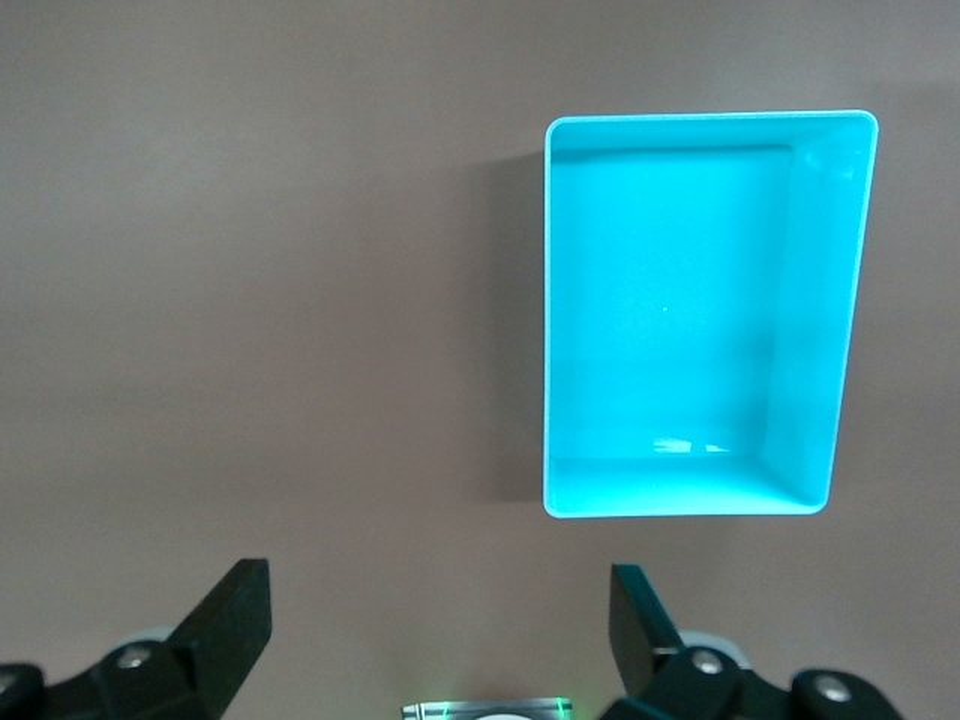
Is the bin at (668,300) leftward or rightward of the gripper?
right
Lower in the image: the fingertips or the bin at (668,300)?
the fingertips
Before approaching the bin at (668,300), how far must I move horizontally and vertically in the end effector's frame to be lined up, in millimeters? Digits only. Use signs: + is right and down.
190, -73
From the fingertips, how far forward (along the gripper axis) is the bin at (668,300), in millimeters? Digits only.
398
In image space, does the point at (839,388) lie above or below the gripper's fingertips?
above
